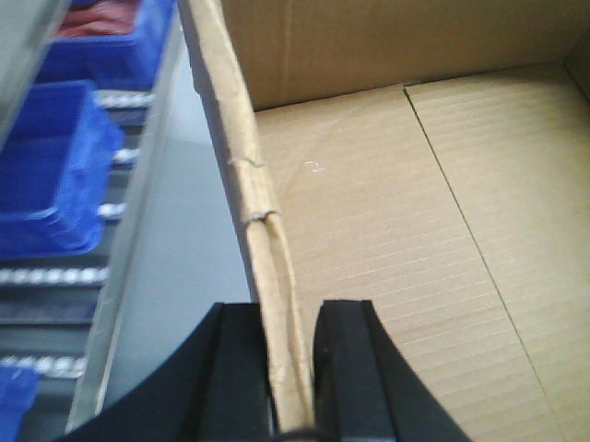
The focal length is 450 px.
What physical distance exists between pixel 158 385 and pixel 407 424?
4.0cm

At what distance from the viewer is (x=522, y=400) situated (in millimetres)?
267

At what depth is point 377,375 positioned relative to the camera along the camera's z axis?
0.079 m

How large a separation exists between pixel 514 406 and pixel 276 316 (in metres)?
0.243

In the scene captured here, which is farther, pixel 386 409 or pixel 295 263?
pixel 295 263

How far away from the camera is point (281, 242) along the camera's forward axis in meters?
0.097

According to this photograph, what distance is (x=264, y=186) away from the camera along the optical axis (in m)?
0.106

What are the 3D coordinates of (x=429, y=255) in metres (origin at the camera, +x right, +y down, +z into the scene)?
(0.096, 0.037, 0.300)

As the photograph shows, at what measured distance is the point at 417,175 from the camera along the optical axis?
326 mm

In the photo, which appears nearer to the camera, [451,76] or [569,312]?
[569,312]

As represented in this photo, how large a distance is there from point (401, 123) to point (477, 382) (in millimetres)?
184

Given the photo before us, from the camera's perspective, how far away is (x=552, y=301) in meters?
0.291

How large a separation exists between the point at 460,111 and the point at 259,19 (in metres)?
0.176

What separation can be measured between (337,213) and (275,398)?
0.231 m

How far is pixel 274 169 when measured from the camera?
33.7 centimetres

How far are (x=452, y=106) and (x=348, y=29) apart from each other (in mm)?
115

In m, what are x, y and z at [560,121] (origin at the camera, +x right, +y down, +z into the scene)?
(0.213, -0.061, 0.351)

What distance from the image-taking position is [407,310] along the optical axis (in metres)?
0.284

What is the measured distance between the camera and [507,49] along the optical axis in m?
0.345

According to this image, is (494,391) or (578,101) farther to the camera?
(578,101)

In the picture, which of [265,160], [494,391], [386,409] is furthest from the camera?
[265,160]

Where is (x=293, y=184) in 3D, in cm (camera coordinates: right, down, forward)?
(0.7, -1.1, 32.3)

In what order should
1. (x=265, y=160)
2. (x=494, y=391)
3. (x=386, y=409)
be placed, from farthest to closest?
(x=265, y=160)
(x=494, y=391)
(x=386, y=409)
